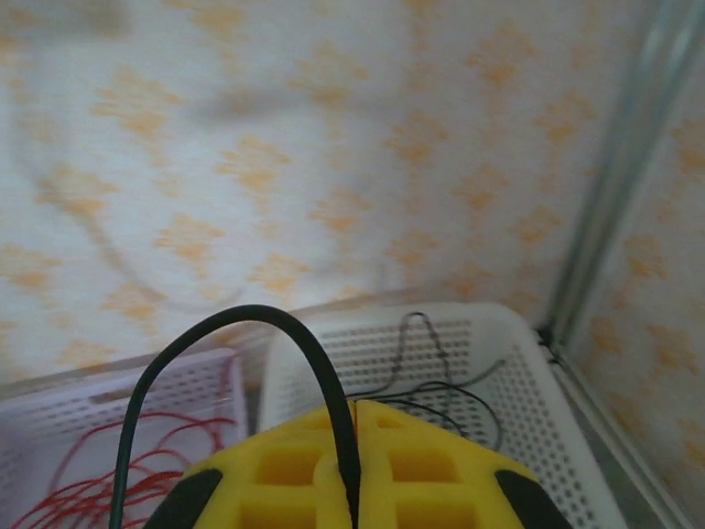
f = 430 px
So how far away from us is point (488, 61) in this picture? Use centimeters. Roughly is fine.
34 cm.
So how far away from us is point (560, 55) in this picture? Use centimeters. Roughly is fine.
35 cm.
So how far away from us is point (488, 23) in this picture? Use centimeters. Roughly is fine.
33 cm.
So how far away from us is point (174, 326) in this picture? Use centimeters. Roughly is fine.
45 cm.
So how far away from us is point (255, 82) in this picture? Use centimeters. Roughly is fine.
32 cm.
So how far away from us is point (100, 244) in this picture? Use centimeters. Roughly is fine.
38 cm.
